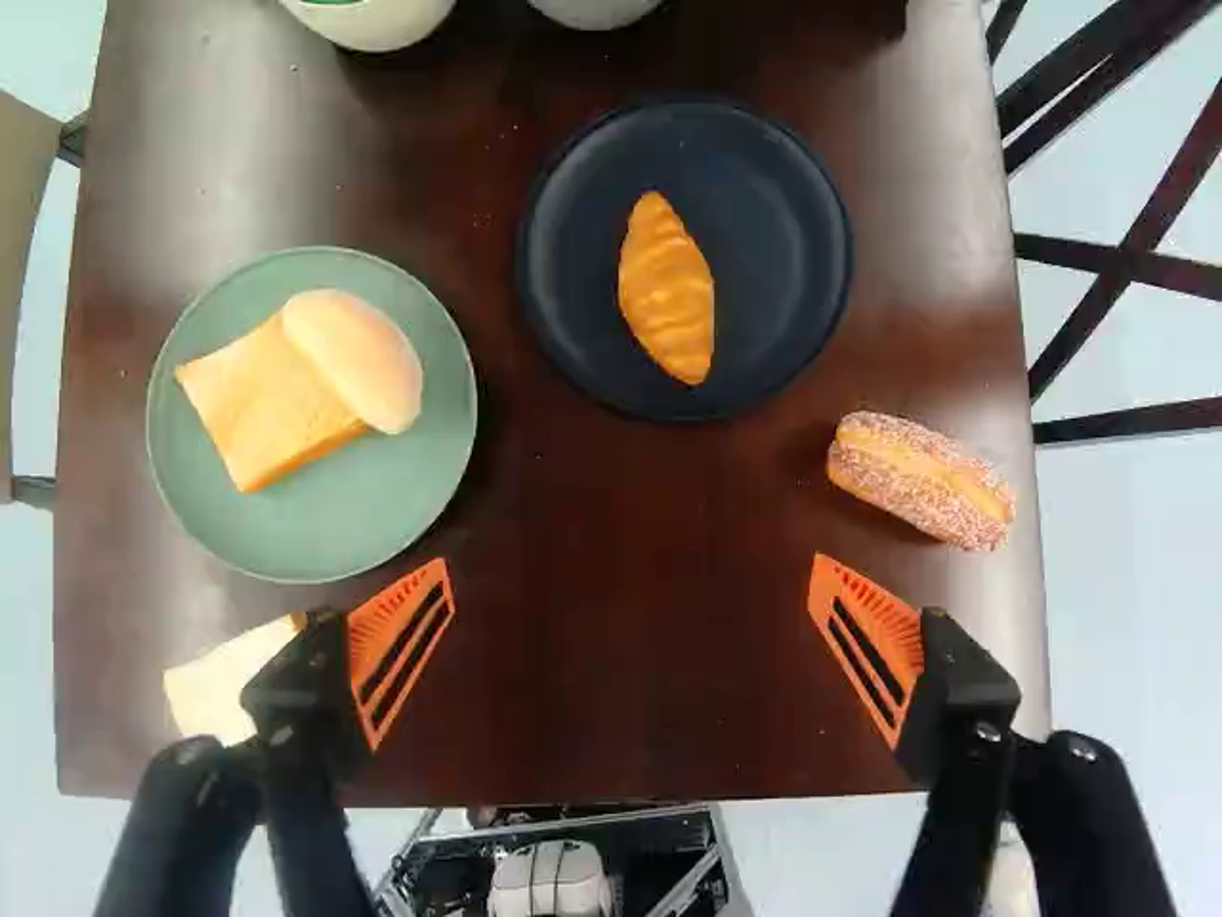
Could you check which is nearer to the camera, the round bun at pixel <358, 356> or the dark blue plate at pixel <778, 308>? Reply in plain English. Depth-wise, of the round bun at pixel <358, 356> and the dark blue plate at pixel <778, 308>, the nearer is the round bun.
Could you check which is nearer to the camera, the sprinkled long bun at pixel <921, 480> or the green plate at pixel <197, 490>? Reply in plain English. Depth-wise, of the sprinkled long bun at pixel <921, 480> and the green plate at pixel <197, 490>, the nearer is the sprinkled long bun.
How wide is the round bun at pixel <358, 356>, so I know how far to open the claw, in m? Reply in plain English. Measured across, the round bun at pixel <358, 356> comes to 0.061 metres.
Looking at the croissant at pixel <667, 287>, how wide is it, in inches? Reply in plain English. The width of the croissant at pixel <667, 287> is 2.7 inches.
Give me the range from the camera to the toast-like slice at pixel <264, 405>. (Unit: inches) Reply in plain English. The toast-like slice at pixel <264, 405> lies at roughly 13.4 inches from the camera.
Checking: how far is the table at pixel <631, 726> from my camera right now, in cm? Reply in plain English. The table at pixel <631, 726> sits 35.0 centimetres from the camera.
